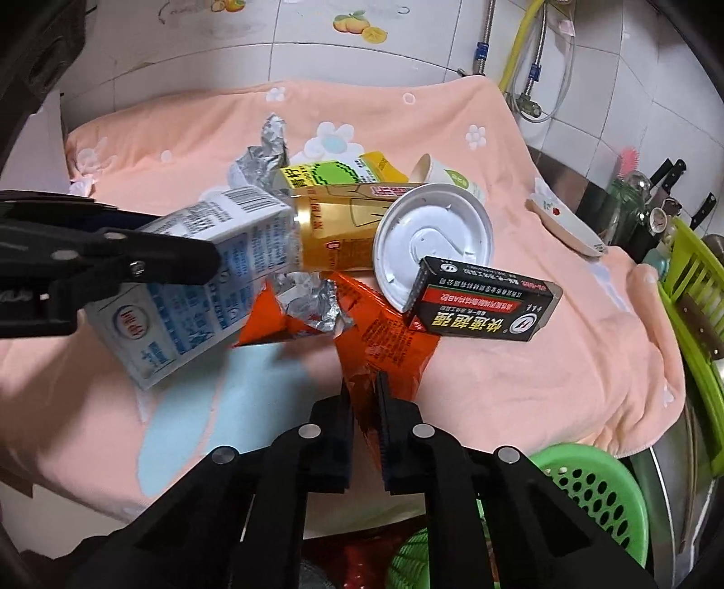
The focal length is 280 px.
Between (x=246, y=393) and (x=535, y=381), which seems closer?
(x=246, y=393)

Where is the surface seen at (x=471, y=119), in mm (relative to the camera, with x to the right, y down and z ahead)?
(194, -333, 380)

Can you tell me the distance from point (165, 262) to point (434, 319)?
0.147 meters

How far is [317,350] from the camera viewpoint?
0.538 ft

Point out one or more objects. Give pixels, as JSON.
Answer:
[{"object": "orange foil wrapper", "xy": [385, 344]}, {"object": "green perforated basket", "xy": [588, 494]}]

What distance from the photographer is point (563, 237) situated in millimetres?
354

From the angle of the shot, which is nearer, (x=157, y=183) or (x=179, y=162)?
(x=157, y=183)

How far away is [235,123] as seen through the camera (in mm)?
356

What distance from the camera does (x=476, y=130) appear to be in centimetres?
38.4

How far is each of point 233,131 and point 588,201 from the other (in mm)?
724

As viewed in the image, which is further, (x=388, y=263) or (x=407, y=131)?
(x=407, y=131)

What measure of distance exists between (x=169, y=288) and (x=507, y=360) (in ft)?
0.676

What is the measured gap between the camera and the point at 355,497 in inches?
4.38

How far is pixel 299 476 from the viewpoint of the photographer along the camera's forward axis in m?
0.060

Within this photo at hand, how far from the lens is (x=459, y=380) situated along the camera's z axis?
0.161 meters

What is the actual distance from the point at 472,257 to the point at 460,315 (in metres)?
0.054

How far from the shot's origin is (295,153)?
0.411m

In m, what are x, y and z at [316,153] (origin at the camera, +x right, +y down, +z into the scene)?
(-0.075, -0.263, 0.419)
